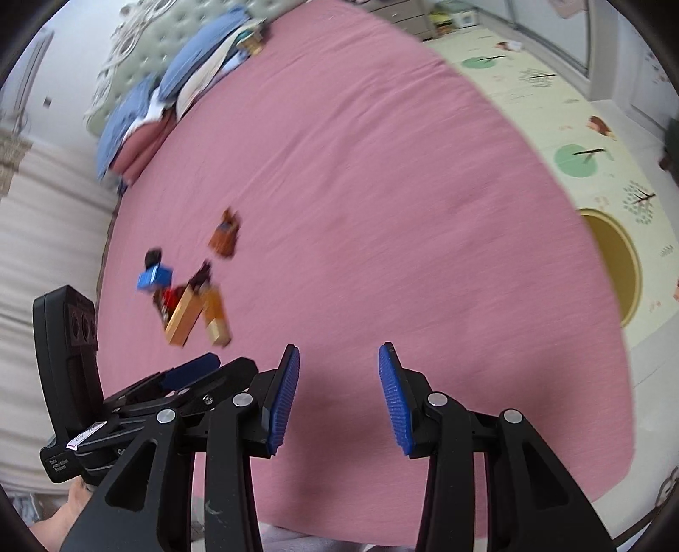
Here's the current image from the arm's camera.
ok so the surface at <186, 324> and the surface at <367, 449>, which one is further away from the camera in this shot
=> The surface at <186, 324> sits farther back.
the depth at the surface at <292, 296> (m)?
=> Roughly 0.349 m from the viewpoint.
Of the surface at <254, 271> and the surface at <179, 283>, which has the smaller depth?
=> The surface at <254, 271> is in front.
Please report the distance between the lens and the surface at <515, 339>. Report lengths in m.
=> That's 0.209 m.
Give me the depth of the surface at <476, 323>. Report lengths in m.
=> The camera is 0.233 m from the surface at <476, 323>.
